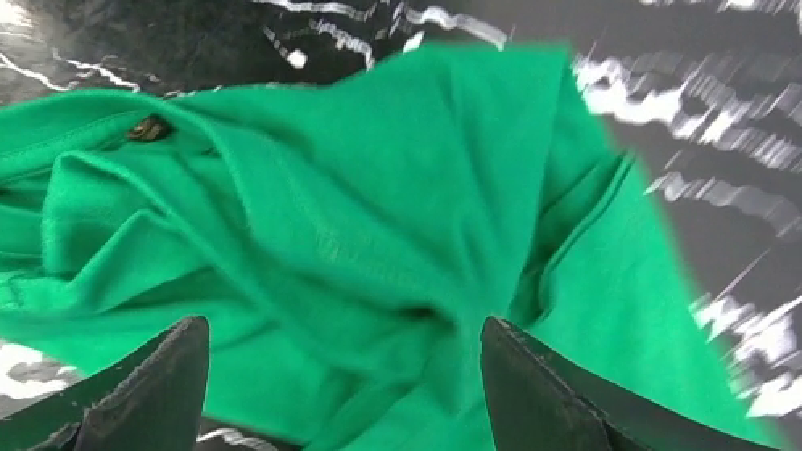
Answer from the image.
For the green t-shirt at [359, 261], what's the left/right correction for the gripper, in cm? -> My estimate is 0.5 cm to the right.
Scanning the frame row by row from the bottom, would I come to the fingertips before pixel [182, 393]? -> No.
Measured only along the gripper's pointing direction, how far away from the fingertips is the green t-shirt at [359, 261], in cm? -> 3.5 cm forward.
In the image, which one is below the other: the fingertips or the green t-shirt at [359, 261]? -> The fingertips appear below the green t-shirt at [359, 261] in the image.
